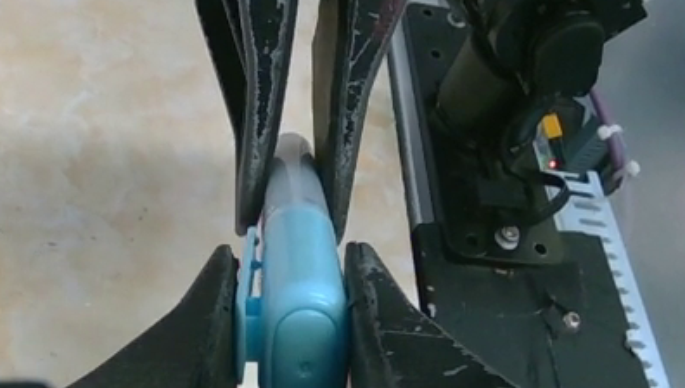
Depth estimate for the spot at (222, 11), please. Tell me briefly.
In camera coordinates, the spot at (222, 11) has a depth of 19.2 centimeters.
At what distance from the camera does the spot at (147, 238) appear? Tell me briefly.
The spot at (147, 238) appears at a camera distance of 35.4 centimeters.
Please tell me the depth of the spot at (281, 376) as seen from the camera. Tell me briefly.
The depth of the spot at (281, 376) is 11.2 centimeters.
